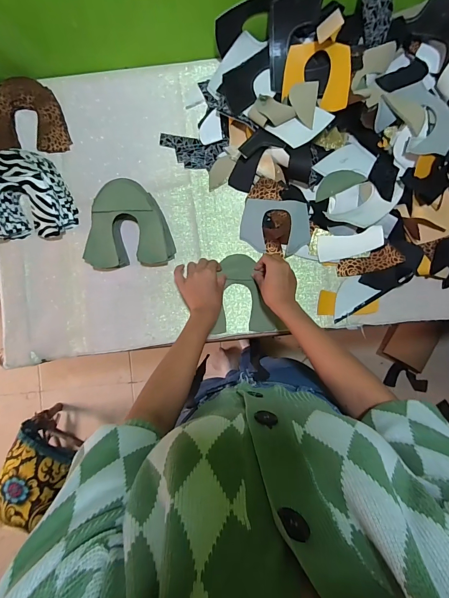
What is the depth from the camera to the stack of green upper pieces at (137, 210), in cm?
65.8
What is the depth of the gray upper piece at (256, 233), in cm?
66.6
